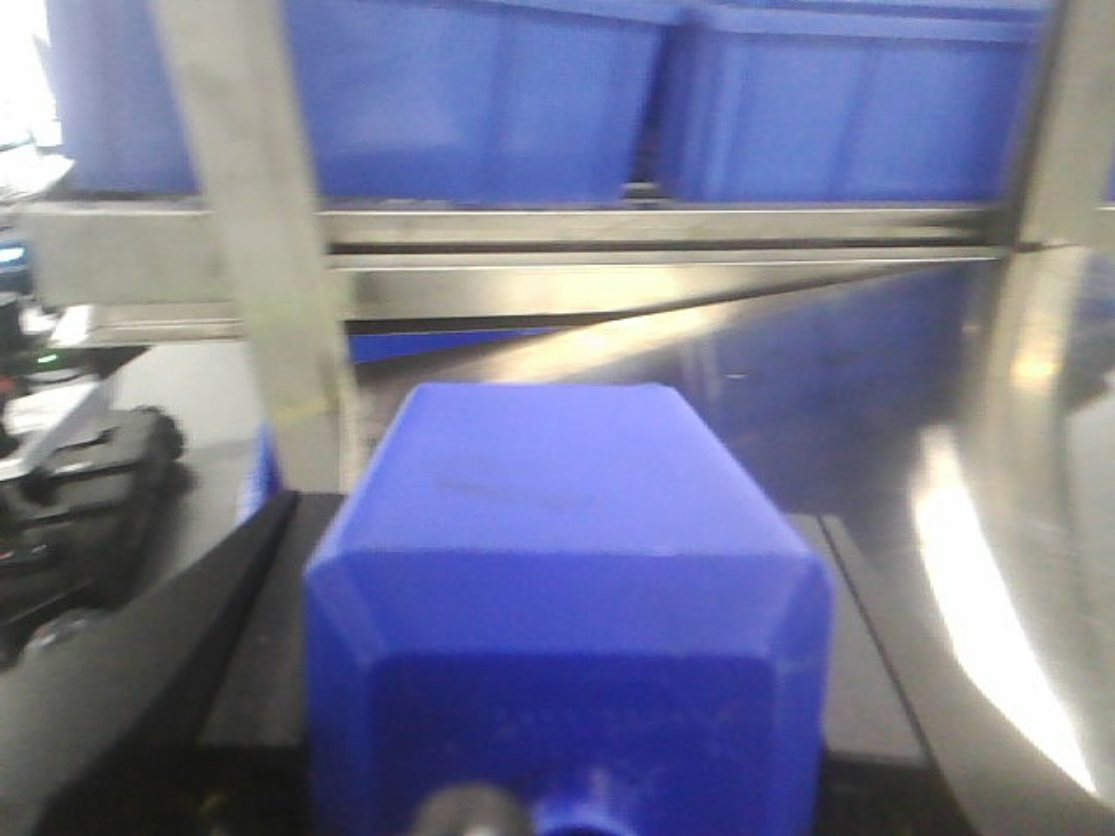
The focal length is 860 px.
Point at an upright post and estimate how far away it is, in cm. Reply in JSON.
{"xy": [263, 262], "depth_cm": 56.0}
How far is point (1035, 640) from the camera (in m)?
0.365
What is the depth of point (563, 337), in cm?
63.1
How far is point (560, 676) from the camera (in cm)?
6.8
